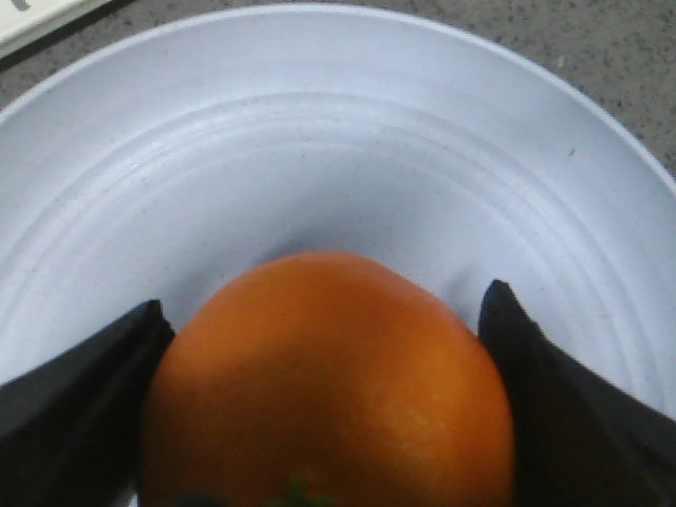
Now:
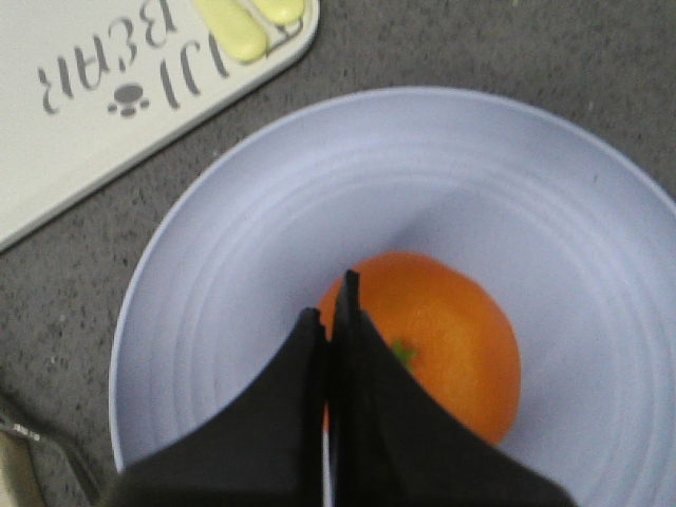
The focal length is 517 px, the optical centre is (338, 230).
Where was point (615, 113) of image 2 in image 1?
[590, 72]
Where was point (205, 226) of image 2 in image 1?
[6, 201]
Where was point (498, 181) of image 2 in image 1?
[443, 152]
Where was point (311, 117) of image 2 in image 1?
[177, 43]
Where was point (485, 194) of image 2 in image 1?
[425, 170]
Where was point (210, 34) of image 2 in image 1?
out of view
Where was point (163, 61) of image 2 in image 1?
out of view
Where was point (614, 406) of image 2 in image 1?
hidden
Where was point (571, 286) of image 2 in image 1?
[534, 298]
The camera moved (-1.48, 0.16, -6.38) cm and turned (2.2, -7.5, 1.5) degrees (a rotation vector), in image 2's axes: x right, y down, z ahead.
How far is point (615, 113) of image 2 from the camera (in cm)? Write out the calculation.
Match in image 1: (590, 72)
Lens distortion: small
With the camera's turn undone = (590, 72) rotated by (-2.2, 7.5, -1.5) degrees = (672, 74)
Disparity in x = 672 - 615 = 57 px
Pixels from centre = 672 - 338 = 334 px
Depth = (focal length * move right - pixels from centre * move ahead) / disparity = (517 * (-1.48) - 334 * (-6.38)) / 57 = (-765.16 - (-2130.92)) / 57 = 1365.76 / 57 = 24.0 cm
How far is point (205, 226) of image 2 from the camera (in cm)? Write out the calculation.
Match in image 1: (6, 201)
Lens distortion: small
With the camera's turn undone = (6, 201) rotated by (-2.2, 7.5, -1.5) degrees = (95, 229)
Disparity in x = 95 - 205 = -110 px
Pixels from centre = 95 - 338 = -243 px
Depth = (focal length * move right - pixels from centre * move ahead) / disparity = (517 * (-1.48) - (-243) * (-6.38)) / (-110) = (-765.16 - 1550.34) / (-110) = -2315.5 / (-110) = 21.1 cm
